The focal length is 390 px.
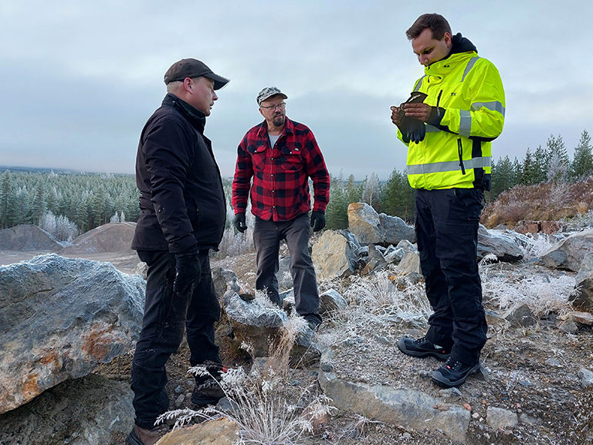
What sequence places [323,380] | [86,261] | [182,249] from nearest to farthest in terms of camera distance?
[182,249] → [323,380] → [86,261]

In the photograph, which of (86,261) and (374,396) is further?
(86,261)

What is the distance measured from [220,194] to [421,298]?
2.70m

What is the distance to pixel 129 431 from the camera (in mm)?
2621

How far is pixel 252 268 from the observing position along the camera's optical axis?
346 inches

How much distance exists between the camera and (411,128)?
253 centimetres

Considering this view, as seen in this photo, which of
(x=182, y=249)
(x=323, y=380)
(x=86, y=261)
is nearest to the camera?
(x=182, y=249)

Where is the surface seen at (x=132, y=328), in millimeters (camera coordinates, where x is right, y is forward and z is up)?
(-1129, 2799, -734)

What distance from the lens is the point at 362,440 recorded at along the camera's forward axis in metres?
2.15

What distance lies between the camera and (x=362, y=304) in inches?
170

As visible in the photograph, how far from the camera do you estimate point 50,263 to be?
300 centimetres

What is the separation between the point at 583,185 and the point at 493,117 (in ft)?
73.9

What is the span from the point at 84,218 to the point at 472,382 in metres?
16.6

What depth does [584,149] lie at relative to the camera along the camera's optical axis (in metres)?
46.9

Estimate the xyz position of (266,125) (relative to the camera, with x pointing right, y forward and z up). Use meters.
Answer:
(-0.30, 4.16, 1.02)

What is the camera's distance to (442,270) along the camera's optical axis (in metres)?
2.48

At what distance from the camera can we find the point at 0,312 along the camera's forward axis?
103 inches

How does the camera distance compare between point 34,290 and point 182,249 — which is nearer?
point 182,249

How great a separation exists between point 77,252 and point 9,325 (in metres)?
9.71

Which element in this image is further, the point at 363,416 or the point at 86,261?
the point at 86,261

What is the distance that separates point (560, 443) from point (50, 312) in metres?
3.14

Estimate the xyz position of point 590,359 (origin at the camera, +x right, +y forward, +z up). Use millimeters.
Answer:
(2130, 2724, -993)

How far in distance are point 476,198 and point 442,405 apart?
1.25 m
